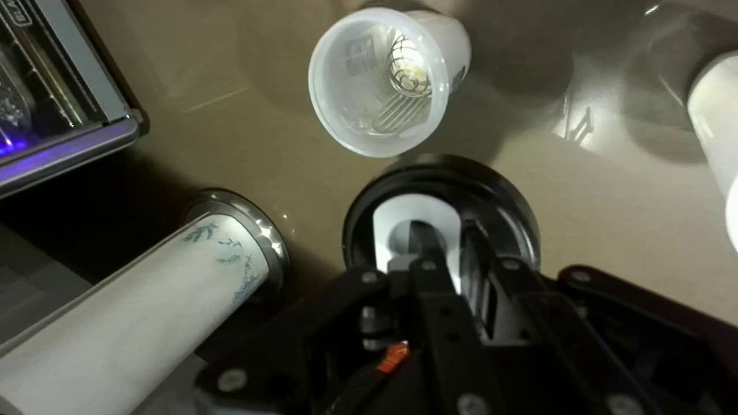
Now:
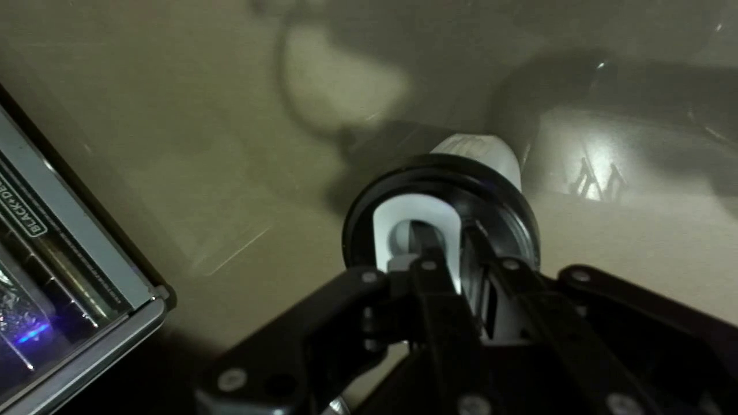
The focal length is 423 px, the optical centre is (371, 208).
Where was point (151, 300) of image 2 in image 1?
[125, 117]
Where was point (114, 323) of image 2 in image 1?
[88, 128]
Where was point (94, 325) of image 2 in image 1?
[70, 124]
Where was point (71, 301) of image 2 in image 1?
[50, 96]
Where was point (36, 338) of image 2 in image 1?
[14, 122]
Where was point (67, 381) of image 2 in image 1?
[41, 164]
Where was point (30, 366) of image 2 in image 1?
[8, 142]
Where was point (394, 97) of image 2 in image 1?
out of view
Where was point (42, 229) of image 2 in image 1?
[27, 20]
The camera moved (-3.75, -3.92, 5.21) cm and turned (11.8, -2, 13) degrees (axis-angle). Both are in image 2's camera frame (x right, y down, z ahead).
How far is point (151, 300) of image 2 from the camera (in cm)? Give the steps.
Match in image 1: (125, 117)
Lens distortion: small
With the camera's turn undone = (125, 117) rotated by (-11.8, 2, -13) degrees = (142, 260)
Parallax in y = 260 - 300 = -40 px
Pixels from centre = 260 - 208 = 52 px
Depth = (focal length · move down - pixels from centre · move ahead) / parallax = (423 · (-3.92) - 52 · 5.21) / (-40) = (-1658.16 - 270.92) / (-40) = -1929.08 / (-40) = 48.2 cm
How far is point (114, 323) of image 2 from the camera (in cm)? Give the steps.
Match in image 1: (88, 128)
Lens distortion: small
With the camera's turn undone = (88, 128) rotated by (-11.8, 2, -13) degrees = (109, 278)
Parallax in y = 278 - 323 = -45 px
Pixels from centre = 278 - 208 = 70 px
Depth = (focal length · move down - pixels from centre · move ahead) / parallax = (423 · (-3.92) - 70 · 5.21) / (-45) = (-1658.16 - 364.7) / (-45) = -2022.86 / (-45) = 45.0 cm
